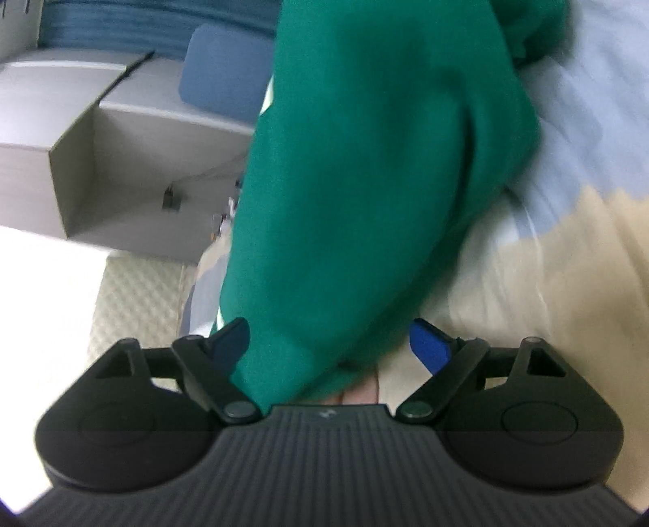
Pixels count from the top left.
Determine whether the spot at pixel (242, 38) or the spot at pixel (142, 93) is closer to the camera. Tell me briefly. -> The spot at pixel (242, 38) is nearer the lens.
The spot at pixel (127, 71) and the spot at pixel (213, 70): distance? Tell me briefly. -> Close to 59.7 cm.
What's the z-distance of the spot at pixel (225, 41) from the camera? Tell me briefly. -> Looks like 85.2 cm.
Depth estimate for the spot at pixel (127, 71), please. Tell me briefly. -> The camera is 103.4 cm from the spot at pixel (127, 71).
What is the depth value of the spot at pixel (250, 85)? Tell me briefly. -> It's 102.2 cm away.
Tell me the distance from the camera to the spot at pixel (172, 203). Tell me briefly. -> About 129.1 cm.
